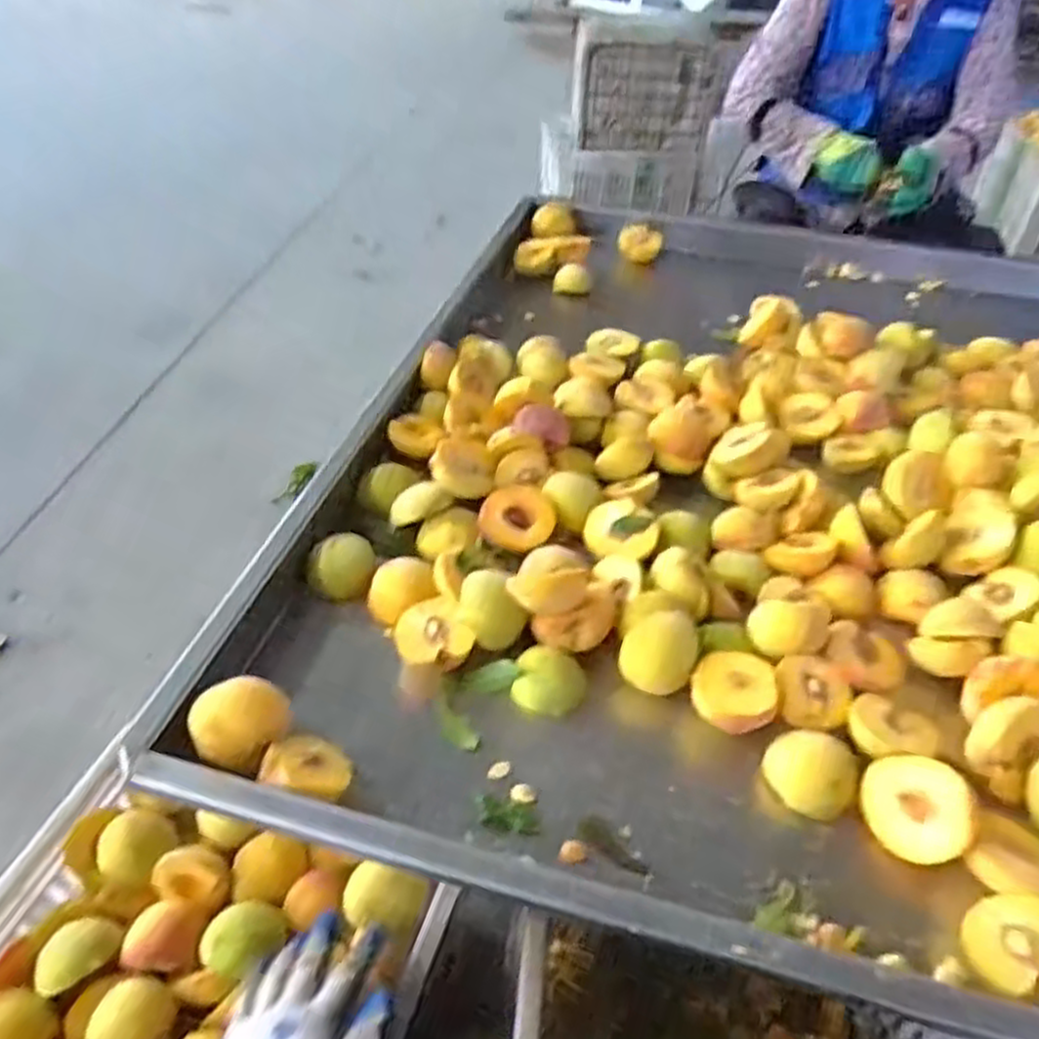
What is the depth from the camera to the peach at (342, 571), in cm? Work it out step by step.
Opposite edges: (342, 532), (342, 602)
True span parallel to the image plane ~ 6.3 cm
Span in the image = 602 - 532 = 70 px
Focal length ~ 770 px
Distance = focal length * true span / span in the image = 770 * 6.3 / 70 = 69.3 cm
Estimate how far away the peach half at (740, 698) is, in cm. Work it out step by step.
Opposite edges: (689, 693), (779, 693)
True span parallel to the image plane ~ 7.0 cm
Span in the image = 779 - 689 = 90 px
Distance = focal length * true span / span in the image = 770 * 7.0 / 90 = 59.9 cm
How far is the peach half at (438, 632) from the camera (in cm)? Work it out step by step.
Opposite edges: (392, 634), (474, 634)
True span parallel to the image plane ~ 6.9 cm
Span in the image = 474 - 392 = 82 px
Distance = focal length * true span / span in the image = 770 * 6.9 / 82 = 64.8 cm
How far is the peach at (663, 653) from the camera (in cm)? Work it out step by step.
Opposite edges: (659, 610), (659, 697)
True span parallel to the image plane ~ 6.9 cm
Span in the image = 697 - 610 = 87 px
Distance = focal length * true span / span in the image = 770 * 6.9 / 87 = 61.1 cm
